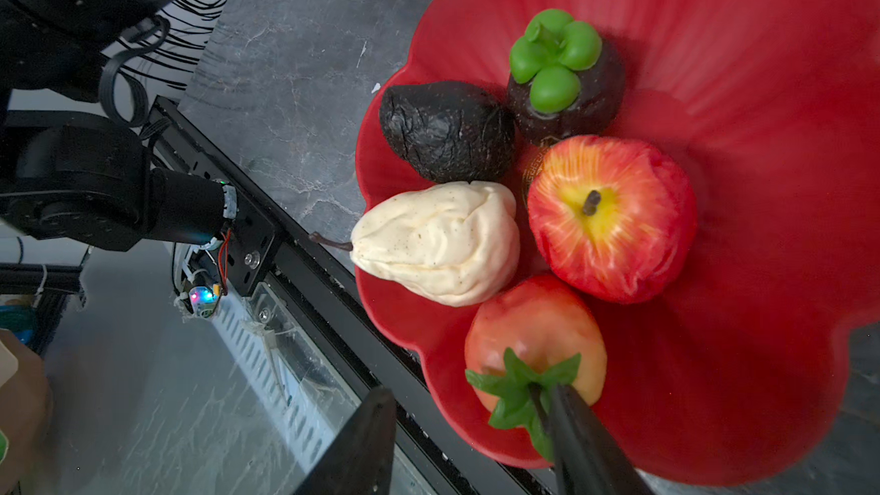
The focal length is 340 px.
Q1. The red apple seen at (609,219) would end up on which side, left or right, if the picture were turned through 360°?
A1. right

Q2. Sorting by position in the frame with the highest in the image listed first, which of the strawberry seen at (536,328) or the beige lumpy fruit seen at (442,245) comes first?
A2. the beige lumpy fruit

